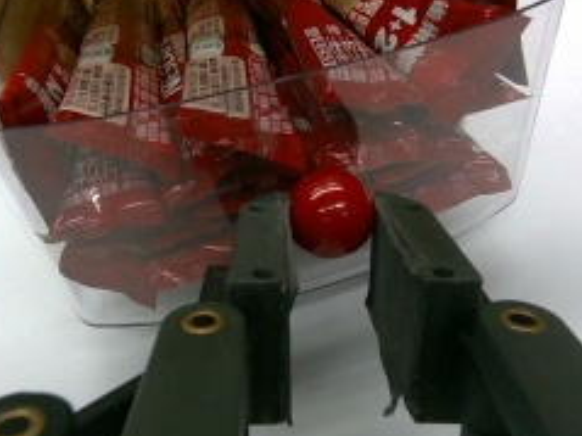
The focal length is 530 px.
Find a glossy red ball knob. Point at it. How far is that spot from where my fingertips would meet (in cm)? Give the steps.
Where the fingertips would meet: pixel (332, 235), depth ≈ 11.4 cm
Glossy red ball knob: pixel (329, 210), depth ≈ 9.3 cm
Forward = object depth − fingertip depth = 9.3 − 11.4 = -2.1 cm
Right of the fingertips ≈ -0.2 cm
Down from the fingertips ≈ -0.6 cm
Distance = √(forward² + right² + down²) = √((-2.1)² + (-0.2)² + (-0.6)²) = 2.2 cm
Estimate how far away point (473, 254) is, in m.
0.164
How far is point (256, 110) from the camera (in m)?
0.111
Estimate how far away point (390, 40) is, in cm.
13.1
